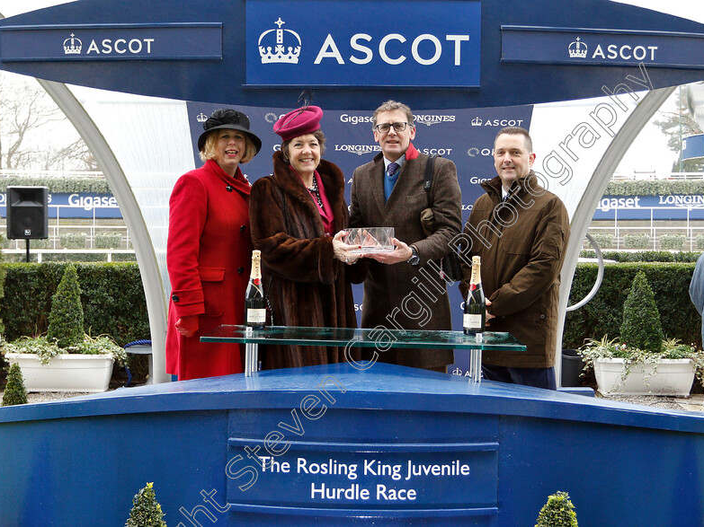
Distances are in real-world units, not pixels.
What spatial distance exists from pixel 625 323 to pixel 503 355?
4437mm

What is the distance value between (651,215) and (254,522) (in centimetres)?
2473

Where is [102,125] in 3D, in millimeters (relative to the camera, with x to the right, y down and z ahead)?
(-1575, -873, 4472)

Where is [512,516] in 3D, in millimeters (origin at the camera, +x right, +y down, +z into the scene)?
(514, 810, 2253)

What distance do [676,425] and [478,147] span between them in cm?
289

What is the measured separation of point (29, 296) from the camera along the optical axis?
321 inches

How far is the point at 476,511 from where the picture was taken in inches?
87.8

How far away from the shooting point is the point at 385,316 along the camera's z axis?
3389 mm

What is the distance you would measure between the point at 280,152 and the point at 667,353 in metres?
5.47

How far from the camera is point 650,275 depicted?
8.01 metres

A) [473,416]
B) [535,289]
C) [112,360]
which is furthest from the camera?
[112,360]

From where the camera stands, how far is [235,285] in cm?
342

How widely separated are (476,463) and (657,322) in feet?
18.4

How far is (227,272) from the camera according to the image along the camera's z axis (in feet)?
11.1

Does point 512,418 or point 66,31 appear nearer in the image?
point 512,418

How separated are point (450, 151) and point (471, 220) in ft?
4.85

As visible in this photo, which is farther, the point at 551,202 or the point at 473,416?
the point at 551,202

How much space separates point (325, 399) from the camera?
2.21m

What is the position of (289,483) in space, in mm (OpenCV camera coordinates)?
(-198, 695, 2232)

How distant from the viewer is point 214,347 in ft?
11.2

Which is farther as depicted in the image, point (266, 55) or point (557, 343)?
point (557, 343)

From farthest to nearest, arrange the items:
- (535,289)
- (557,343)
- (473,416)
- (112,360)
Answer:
(112,360) → (557,343) → (535,289) → (473,416)

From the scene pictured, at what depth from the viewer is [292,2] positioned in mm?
3366
